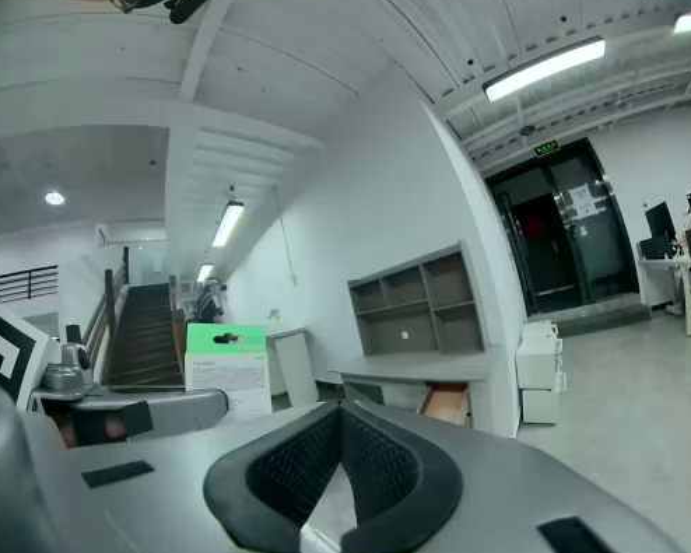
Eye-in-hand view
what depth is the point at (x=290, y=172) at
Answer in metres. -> 2.317 metres
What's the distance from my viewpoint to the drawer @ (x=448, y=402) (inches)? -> 31.6 inches
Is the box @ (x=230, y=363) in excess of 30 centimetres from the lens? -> no
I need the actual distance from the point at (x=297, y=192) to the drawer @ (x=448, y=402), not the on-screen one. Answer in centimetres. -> 229.8 centimetres
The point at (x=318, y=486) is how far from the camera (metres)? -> 0.070 metres
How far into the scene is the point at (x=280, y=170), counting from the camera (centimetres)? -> 232.2 centimetres
